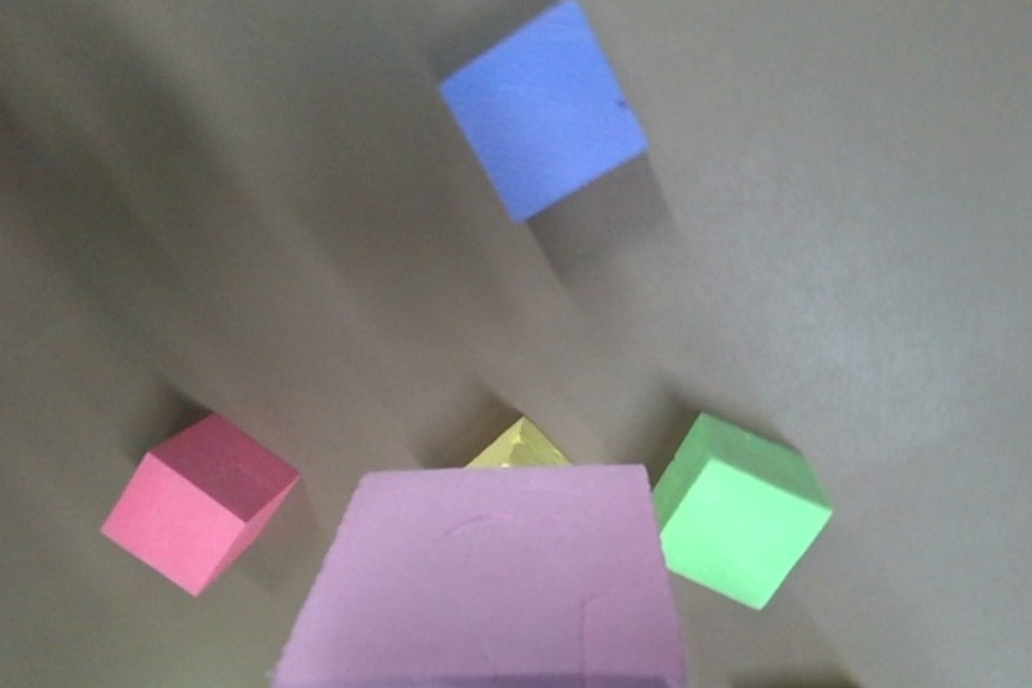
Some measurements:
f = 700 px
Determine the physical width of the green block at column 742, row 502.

7 centimetres

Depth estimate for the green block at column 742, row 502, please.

30 centimetres

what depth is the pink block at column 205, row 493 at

34 centimetres

